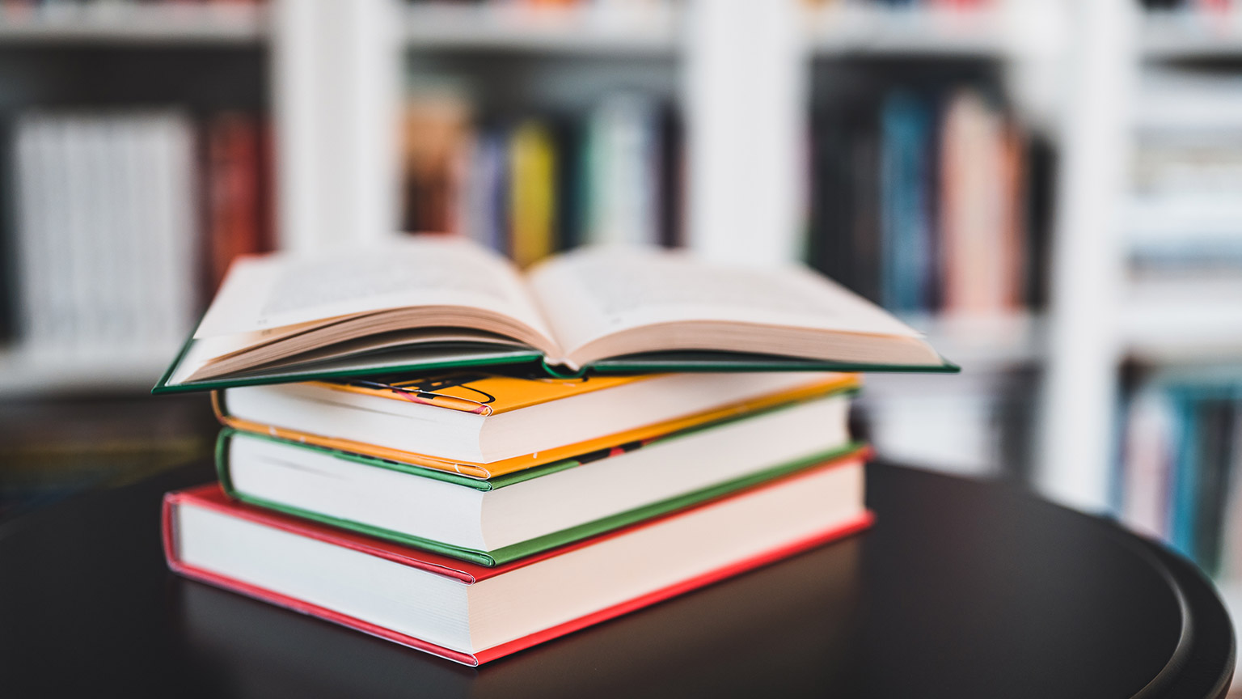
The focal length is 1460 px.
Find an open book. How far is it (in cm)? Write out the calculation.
Location: (528, 317)
Endpoints: (205, 317), (950, 367)
Span in the image = sqrt((950 - 205)^2 + (367 - 317)^2) = 747 px
Real span ≈ 26.6 cm
Depth = focal length * real span / span in the image = 1460 * 26.6 / 747 = 52.0 cm
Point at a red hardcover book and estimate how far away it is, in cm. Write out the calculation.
Location: (511, 588)
Endpoints: (173, 569), (868, 524)
Span in the image = sqrt((868 - 173)^2 + (569 - 524)^2) = 696 px
Real span ≈ 24.3 cm
Depth = focal length * real span / span in the image = 1460 * 24.3 / 696 = 51.0 cm
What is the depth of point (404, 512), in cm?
49.3
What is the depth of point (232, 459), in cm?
54.8
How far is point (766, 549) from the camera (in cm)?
56.6
